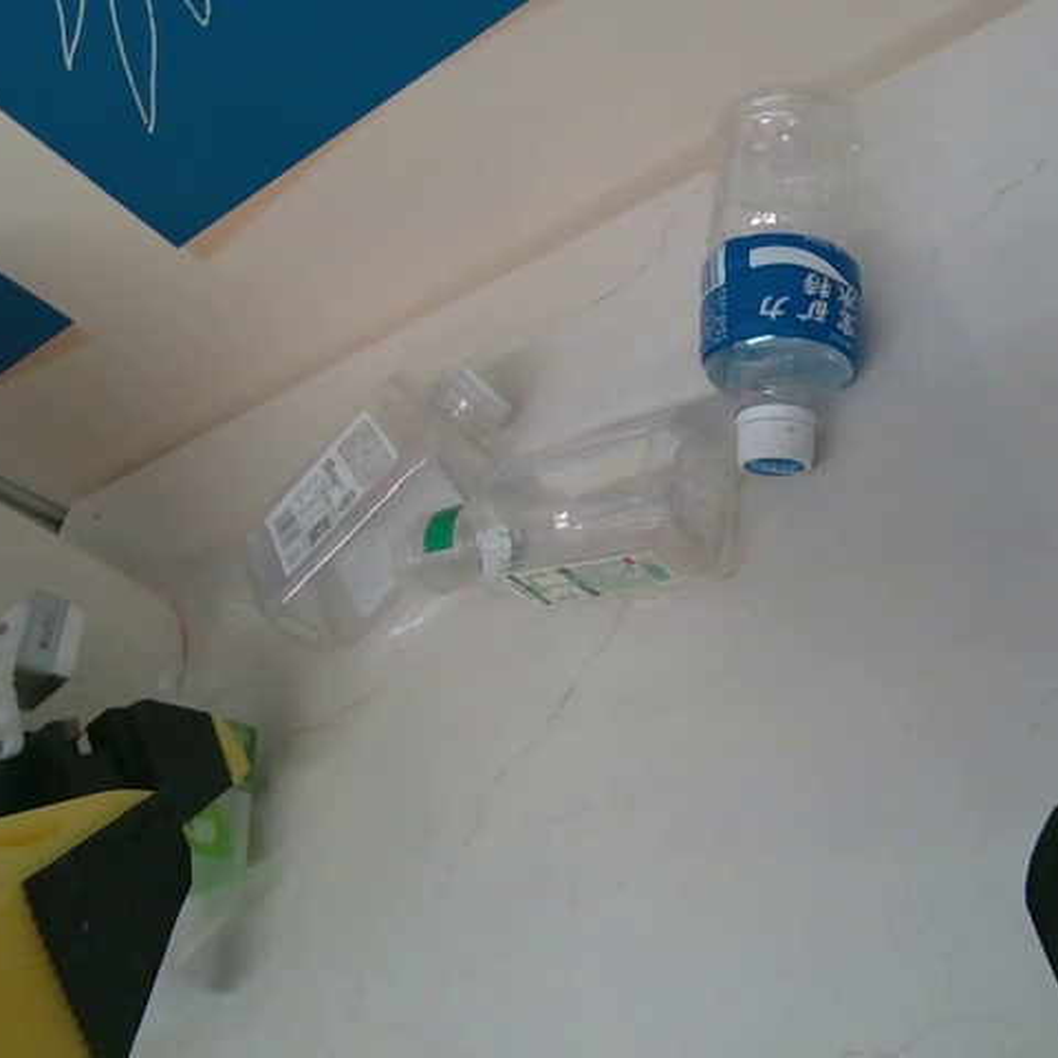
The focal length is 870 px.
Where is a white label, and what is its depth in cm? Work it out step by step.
Pixel: (362, 457)
Edge pixels: (276, 547), (382, 435)
Size in pixels = sqrt((382 - 276)^2 + (547 - 435)^2) = 154 px
Actual size ≈ 8.3 cm
Distance = focal length * actual size / size in pixels = 870 * 8.3 / 154 = 46.9 cm
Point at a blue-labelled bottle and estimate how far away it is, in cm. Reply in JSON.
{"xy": [783, 287], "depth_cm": 33.2}
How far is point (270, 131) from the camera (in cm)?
49.2
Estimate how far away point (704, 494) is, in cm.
34.5
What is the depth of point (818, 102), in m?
0.362
